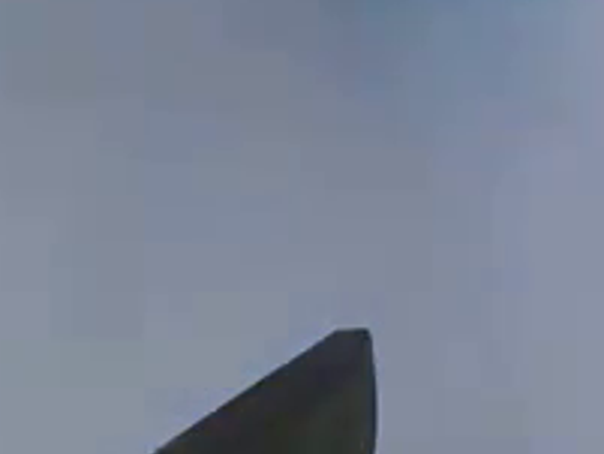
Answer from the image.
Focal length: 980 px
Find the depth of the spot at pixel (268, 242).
211 millimeters
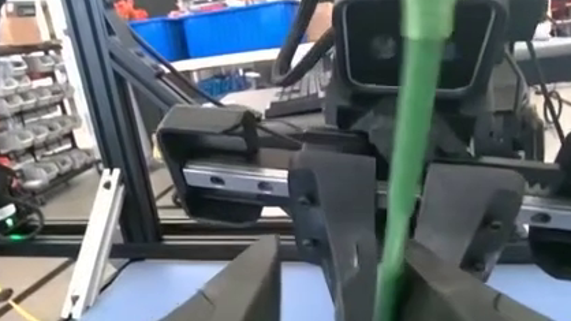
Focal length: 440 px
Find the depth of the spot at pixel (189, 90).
446 millimeters
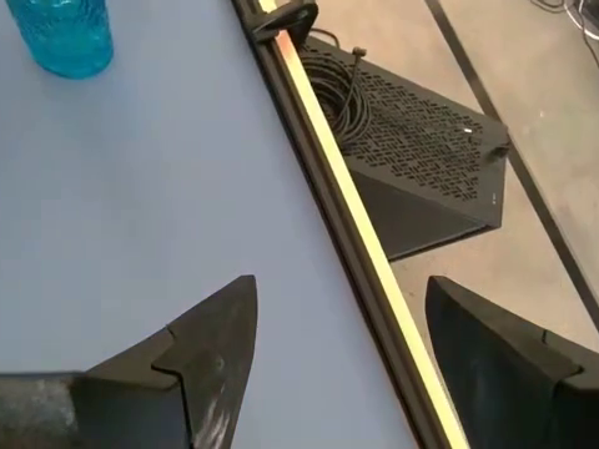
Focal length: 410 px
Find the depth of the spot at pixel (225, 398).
77 millimeters
